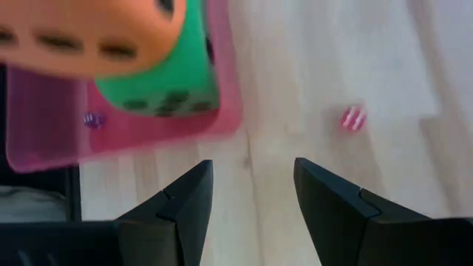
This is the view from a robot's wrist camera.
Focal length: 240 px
**Question:** Which would a vertical shutter slit moving right-to-left across the frame expose last, the green die at (163,81) or the tiny red cube at (353,117)?
**Answer:** the green die

**Question:** Would pulling the green die at (163,81) toward the tiny red cube at (353,117) mean dragging it to the right in the image?
**Answer:** yes

